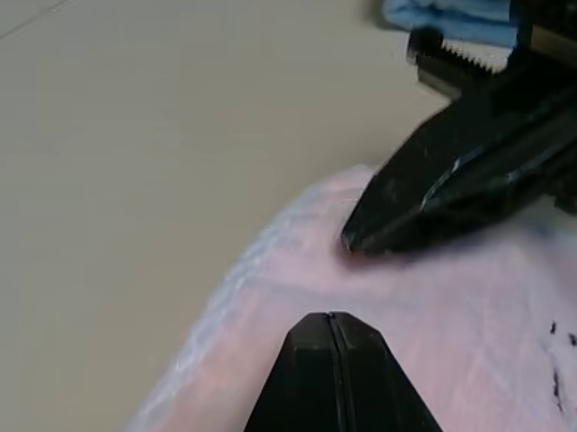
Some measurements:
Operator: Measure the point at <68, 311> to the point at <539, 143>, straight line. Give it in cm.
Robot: The real-world distance between the point at <68, 311> and the point at <539, 143> is approximately 16.9 cm.
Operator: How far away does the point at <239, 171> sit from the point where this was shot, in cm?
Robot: From the viewpoint of this photo, the point at <239, 171> is 28.3 cm away.
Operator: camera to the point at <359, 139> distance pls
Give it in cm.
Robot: The point at <359, 139> has a depth from the camera of 30.3 cm.
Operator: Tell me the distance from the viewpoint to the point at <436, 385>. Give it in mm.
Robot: The camera is separated from the point at <436, 385> by 135 mm.
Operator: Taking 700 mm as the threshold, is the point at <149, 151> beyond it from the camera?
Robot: no
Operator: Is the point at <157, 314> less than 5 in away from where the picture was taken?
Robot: no
